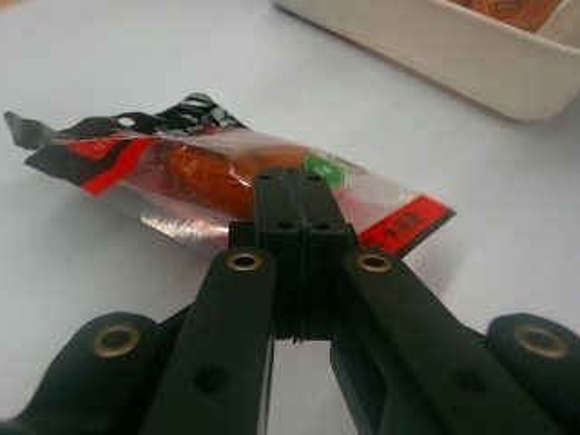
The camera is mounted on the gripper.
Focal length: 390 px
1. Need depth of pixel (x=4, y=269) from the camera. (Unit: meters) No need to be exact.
0.16 meters.
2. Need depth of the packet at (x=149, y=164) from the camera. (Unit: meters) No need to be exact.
0.12 meters.
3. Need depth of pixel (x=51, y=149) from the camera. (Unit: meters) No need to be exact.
0.14 meters.
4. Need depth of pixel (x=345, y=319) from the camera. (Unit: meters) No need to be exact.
0.08 meters.
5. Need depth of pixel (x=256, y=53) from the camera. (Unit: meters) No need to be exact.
0.27 meters.
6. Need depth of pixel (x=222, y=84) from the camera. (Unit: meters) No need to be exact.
0.24 meters.
